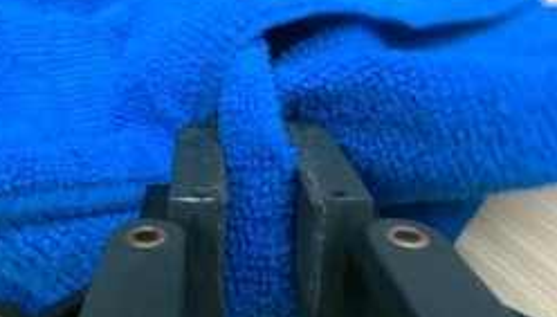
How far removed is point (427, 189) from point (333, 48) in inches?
1.28

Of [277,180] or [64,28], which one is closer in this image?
[277,180]

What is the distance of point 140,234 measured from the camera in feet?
0.220

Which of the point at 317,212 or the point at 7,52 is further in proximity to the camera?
the point at 7,52

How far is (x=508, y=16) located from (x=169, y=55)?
83 mm

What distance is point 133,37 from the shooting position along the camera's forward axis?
10.5 cm

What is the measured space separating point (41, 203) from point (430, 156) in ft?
0.234

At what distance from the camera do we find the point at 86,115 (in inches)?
3.76

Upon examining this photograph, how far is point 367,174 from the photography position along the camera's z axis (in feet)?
0.320

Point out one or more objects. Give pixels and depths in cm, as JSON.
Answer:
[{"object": "blue cloth", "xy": [203, 111], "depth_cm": 9.7}]

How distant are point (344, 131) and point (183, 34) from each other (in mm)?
37

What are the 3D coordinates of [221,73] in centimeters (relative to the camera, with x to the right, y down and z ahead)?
(-1.1, -1.7, 9.4)

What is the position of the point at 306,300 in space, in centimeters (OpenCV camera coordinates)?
(0.4, 2.2, 7.8)

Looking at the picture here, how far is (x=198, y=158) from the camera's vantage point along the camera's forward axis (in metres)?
0.083

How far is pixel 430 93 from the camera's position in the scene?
93 millimetres

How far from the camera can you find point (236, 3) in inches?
3.75

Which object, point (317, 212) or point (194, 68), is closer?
point (317, 212)

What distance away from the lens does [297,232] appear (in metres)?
0.084
